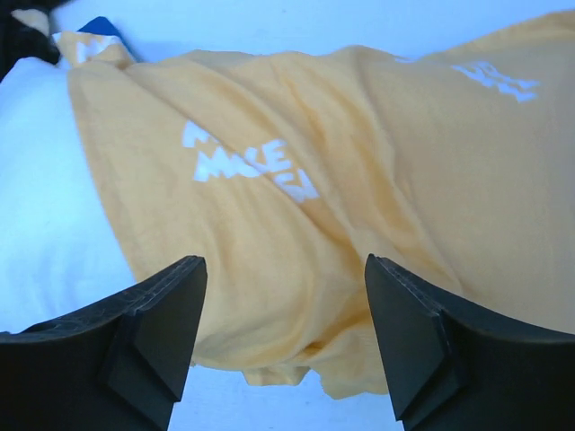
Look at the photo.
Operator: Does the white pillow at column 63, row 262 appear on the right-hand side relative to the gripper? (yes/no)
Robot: No
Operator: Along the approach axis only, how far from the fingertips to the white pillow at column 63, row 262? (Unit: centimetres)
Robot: Around 6.3 centimetres
